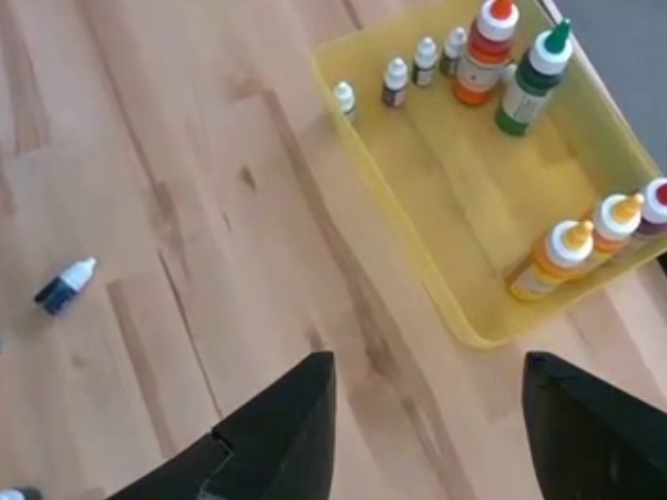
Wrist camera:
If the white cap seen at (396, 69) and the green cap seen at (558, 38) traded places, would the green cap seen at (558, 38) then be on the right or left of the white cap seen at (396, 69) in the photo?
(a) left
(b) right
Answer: a
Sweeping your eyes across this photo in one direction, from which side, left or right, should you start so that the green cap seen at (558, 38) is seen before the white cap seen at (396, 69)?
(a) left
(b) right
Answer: b
